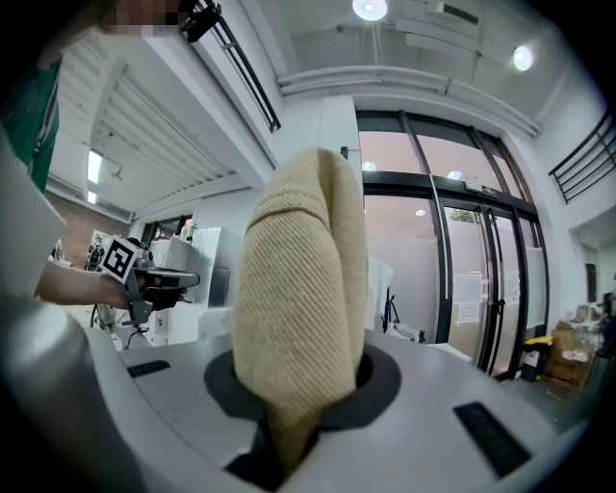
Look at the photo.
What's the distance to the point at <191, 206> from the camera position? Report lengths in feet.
6.8 feet
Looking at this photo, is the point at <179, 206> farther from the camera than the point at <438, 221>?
yes
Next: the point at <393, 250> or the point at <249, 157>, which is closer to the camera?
the point at <249, 157>
